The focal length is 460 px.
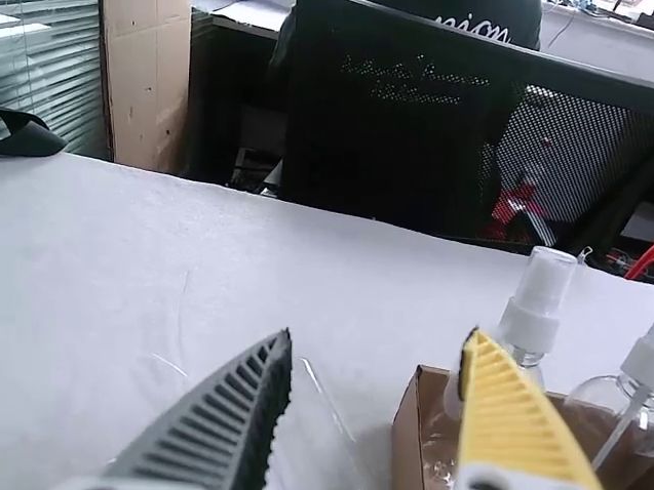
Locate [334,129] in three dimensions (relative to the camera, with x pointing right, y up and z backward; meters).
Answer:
(0.011, 0.181, -0.725)

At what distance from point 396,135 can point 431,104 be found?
70mm

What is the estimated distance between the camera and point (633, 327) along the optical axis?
511 millimetres

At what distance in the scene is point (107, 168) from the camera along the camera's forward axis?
600 millimetres

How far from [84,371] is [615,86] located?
2.266 feet

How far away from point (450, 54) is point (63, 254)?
0.526m

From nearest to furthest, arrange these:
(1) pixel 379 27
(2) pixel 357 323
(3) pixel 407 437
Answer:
1. (3) pixel 407 437
2. (2) pixel 357 323
3. (1) pixel 379 27

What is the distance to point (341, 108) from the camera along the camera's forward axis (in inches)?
27.61

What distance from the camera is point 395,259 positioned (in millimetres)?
540

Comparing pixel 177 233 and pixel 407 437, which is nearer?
pixel 407 437

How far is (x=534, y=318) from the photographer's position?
0.216 metres

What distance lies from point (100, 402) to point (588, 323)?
1.573 ft

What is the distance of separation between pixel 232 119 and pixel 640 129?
180.2 cm

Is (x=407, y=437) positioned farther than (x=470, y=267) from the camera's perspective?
No

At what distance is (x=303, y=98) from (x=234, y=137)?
157.7cm

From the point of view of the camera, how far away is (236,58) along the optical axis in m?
1.997

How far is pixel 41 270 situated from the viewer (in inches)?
16.66

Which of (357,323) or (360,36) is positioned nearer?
(357,323)

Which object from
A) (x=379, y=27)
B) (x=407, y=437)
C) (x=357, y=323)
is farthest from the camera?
(x=379, y=27)

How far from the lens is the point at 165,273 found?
1.472 feet

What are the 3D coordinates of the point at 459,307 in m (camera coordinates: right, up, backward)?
(0.139, -0.065, -0.484)

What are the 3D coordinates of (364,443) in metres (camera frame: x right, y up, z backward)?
(0.027, -0.142, -0.332)

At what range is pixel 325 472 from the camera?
30.7cm
